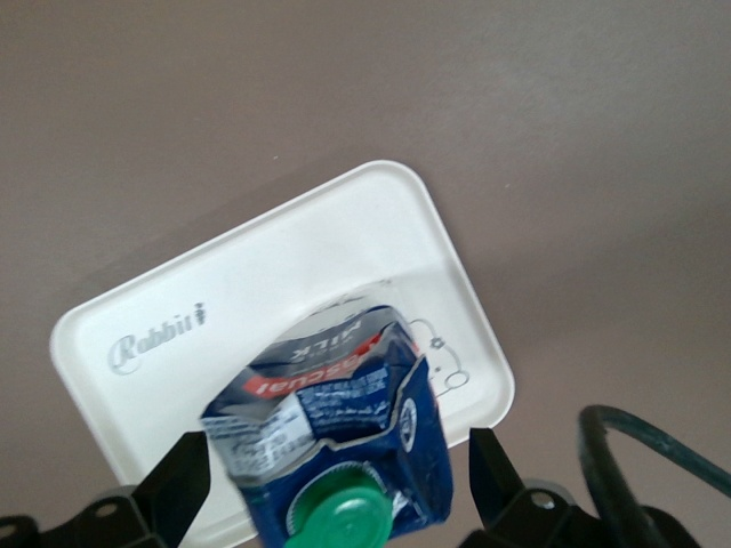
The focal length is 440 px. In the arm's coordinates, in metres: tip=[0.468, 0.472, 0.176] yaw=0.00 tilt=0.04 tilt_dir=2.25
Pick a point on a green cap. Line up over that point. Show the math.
Green cap: at (346, 514)
Going straight down, the gripper lands at: (339, 436)
Gap right in the image ≈ 0.005 m
Gap up in the image ≈ -0.012 m
Image right, in the arm's axes = (cos(yaw), sin(yaw)) = (cos(0.00), sin(0.00)) = (1.000, 0.000)
Image up, in the arm's axes = (-sin(yaw), cos(yaw)) = (0.000, 1.000)
Move = gap right * image right + gap up * image up = 0.005 * (1.000, 0.000) + (-0.012) * (0.000, 1.000) = (0.005, -0.012) m
New position = tip + move = (0.468, 0.472) + (0.005, -0.012) = (0.473, 0.460) m
Length of the move = sqrt(0.005^2 + (-0.012)^2) = 0.013 m
Lined up before moving (within 0.02 m)? 0.013 < 0.02, so yes
